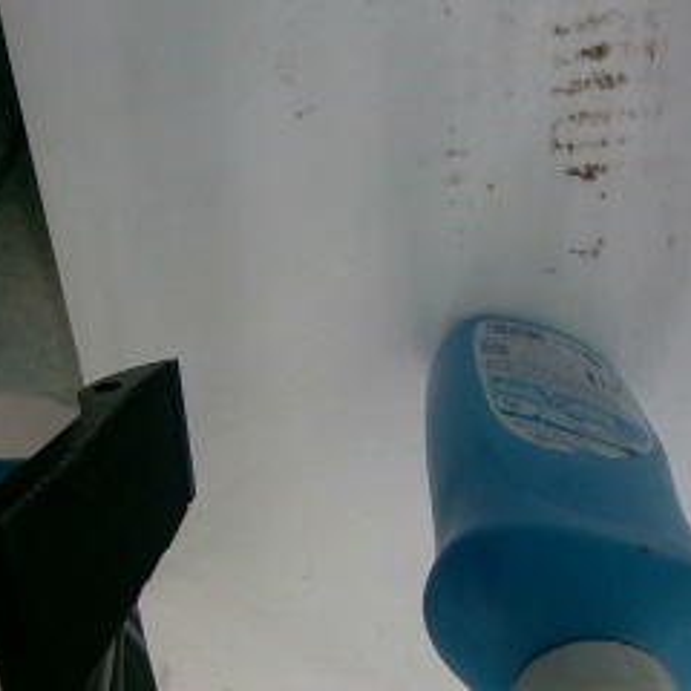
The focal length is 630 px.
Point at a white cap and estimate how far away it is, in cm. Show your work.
Pixel: (585, 655)
Endpoints: (531, 665), (660, 665)
Size in the image = 660 - 531 = 129 px
Physical size: about 2.4 cm
Depth = focal length * physical size / size in the image = 630 * 2.4 / 129 = 11.7 cm
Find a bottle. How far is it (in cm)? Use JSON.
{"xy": [583, 597], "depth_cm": 12.5}
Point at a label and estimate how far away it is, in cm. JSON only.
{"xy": [559, 398], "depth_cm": 20.8}
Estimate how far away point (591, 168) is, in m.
0.257
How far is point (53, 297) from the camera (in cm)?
38.9
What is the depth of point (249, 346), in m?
0.294
